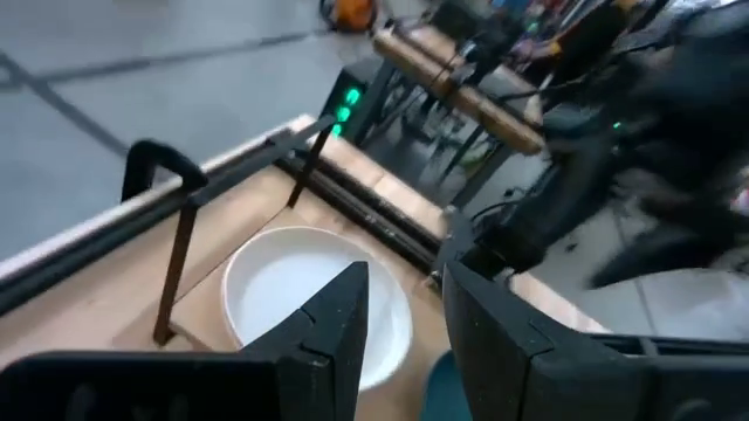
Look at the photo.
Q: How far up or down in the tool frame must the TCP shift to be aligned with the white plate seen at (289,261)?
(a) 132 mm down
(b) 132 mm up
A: a
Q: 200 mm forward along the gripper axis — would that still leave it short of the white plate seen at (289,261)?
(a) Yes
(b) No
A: a
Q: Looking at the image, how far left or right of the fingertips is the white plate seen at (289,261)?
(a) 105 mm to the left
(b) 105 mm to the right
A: a
